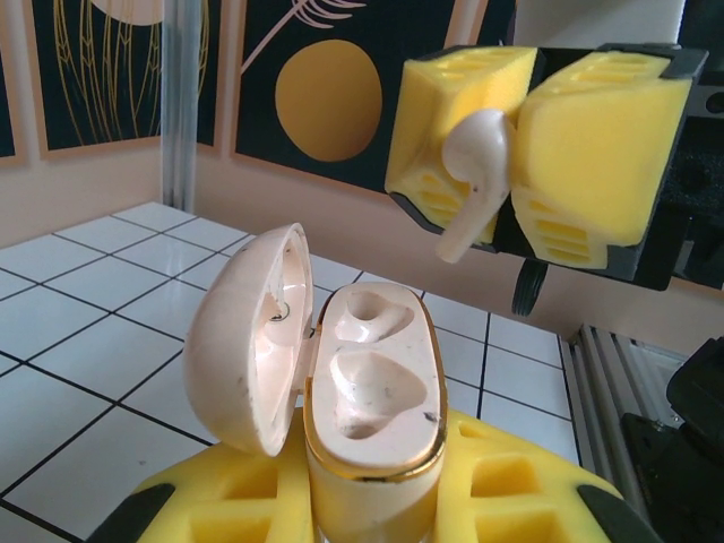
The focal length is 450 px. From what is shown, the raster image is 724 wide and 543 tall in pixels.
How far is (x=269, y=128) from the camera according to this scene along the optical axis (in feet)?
2.41

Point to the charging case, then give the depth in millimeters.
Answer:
(369, 385), 77 millimeters

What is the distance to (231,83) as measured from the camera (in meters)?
0.72

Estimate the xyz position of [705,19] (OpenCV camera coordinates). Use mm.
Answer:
(138, -101, 177)

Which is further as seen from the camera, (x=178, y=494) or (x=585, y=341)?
(x=585, y=341)

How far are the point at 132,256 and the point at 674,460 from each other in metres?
0.65

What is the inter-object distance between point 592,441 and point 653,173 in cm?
46.1

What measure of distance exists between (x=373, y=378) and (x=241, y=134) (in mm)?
750

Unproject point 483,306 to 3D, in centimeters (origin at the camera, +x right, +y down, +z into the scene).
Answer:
(20.1, 5.2, 72.6)

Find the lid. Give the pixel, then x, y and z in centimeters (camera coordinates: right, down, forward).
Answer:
(243,339), at (-1.6, 0.9, 6.0)

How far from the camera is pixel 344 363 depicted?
78 millimetres

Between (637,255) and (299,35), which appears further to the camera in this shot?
(299,35)

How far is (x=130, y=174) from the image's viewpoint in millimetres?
719

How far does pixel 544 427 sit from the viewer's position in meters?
0.46

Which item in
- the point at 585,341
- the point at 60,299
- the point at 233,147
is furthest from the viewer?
the point at 233,147

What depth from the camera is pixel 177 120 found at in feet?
2.47

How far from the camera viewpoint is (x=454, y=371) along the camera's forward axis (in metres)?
0.51

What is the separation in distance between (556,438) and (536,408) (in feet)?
0.14

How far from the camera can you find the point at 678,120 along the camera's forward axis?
0.09m
